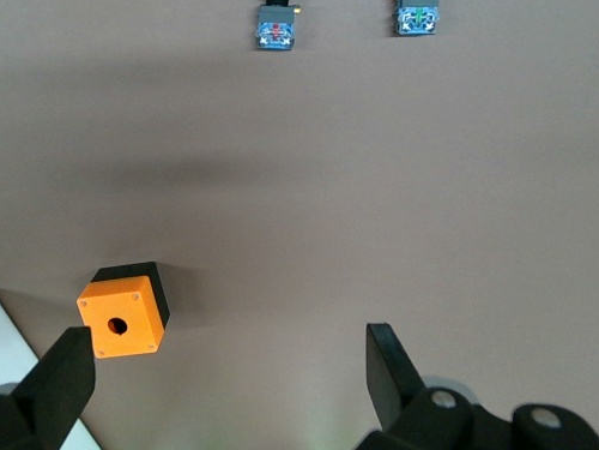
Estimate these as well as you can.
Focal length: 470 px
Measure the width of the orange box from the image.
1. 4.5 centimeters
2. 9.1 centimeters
2
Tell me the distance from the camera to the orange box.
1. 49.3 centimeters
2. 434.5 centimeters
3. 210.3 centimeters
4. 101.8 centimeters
1
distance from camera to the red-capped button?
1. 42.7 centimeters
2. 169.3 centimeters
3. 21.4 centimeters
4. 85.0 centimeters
1
